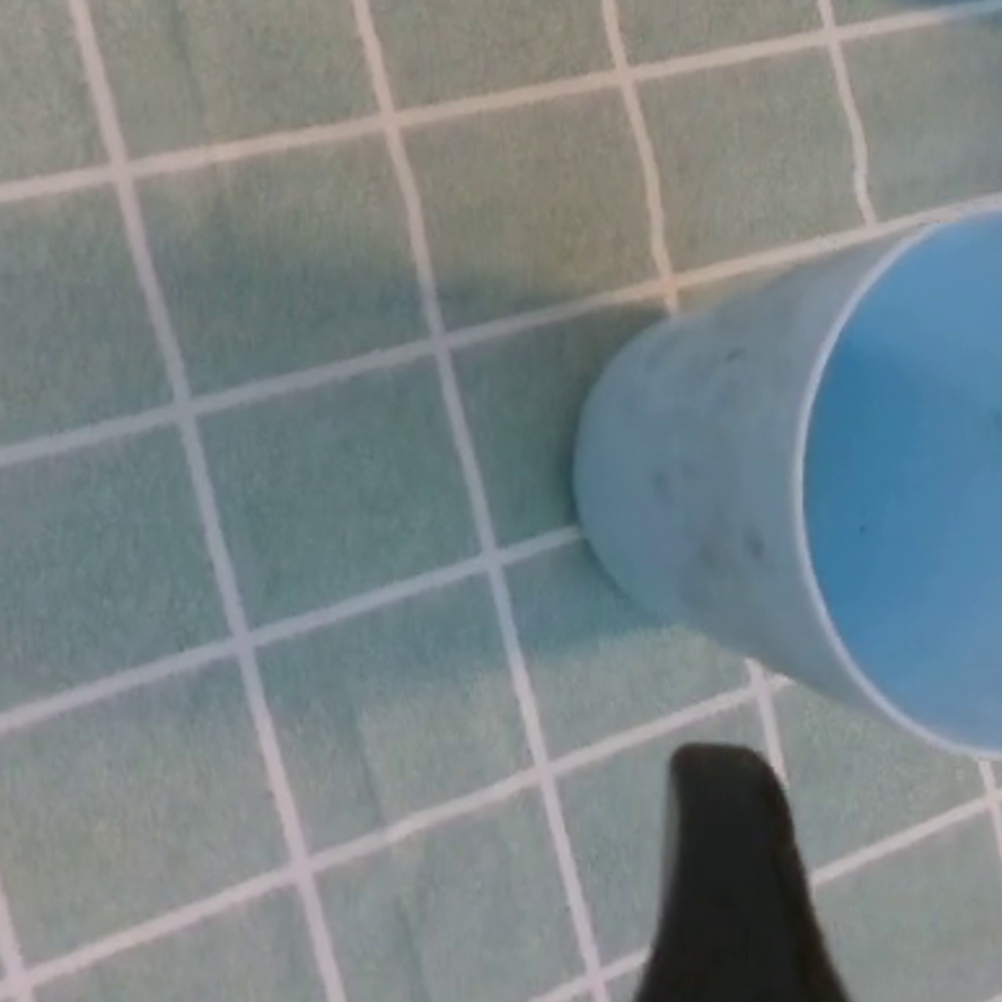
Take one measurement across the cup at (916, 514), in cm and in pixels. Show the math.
Actual size ≈ 7.2 cm
Endpoints: (837, 257), (990, 754)
Apparent size = sqrt((990 - 837)^2 + (754 - 257)^2) = 520 px
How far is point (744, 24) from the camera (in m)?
0.292
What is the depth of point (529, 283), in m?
0.274
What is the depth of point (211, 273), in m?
0.251
